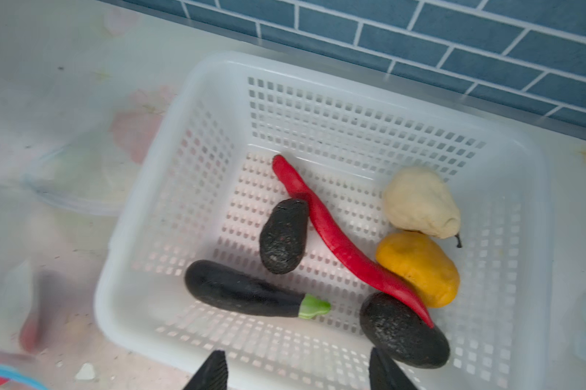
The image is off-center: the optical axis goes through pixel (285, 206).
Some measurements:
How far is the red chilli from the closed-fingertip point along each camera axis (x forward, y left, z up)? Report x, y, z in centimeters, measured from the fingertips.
(18.0, -4.8, 3.1)
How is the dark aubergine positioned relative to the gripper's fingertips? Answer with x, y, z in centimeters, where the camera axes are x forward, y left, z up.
(16.4, 5.4, -1.9)
